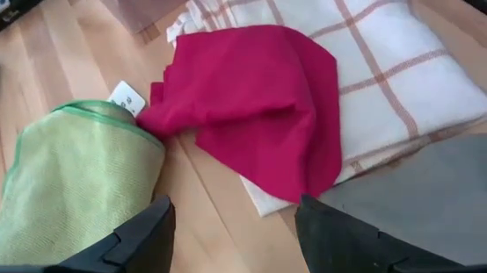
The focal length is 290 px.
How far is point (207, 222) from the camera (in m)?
0.246
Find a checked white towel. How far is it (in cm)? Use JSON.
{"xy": [411, 97], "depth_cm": 21.4}
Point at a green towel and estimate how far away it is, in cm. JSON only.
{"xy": [81, 176], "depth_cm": 25.5}
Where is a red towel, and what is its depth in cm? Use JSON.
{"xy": [247, 89], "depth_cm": 20.1}
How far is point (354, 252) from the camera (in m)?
0.070
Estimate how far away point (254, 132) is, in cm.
22.2
